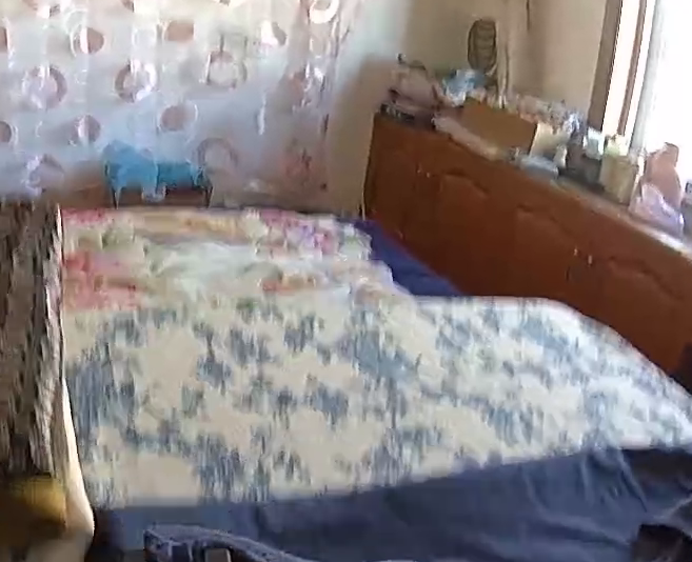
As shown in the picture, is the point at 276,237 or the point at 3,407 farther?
the point at 276,237

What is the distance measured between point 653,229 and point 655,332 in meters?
0.273

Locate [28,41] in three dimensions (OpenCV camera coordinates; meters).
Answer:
(-0.921, -0.795, 1.778)

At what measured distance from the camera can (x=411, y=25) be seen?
241.9 cm

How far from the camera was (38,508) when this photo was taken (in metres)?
0.234

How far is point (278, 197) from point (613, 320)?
1285 mm

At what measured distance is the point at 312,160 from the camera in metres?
2.416

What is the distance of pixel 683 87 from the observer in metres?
1.911

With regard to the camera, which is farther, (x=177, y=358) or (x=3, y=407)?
(x=177, y=358)

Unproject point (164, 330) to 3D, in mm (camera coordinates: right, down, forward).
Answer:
(-133, 36, 468)

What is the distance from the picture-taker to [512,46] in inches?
88.86

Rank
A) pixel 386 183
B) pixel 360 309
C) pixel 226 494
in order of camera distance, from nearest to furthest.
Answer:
1. pixel 226 494
2. pixel 360 309
3. pixel 386 183

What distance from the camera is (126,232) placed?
1384 mm

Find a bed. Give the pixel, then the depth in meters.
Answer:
(406,379), 0.480 meters

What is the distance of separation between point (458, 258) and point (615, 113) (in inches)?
30.98

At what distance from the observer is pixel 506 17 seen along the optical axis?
225.3 centimetres

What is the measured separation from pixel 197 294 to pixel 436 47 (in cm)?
176.0

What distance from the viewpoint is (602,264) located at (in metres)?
1.667
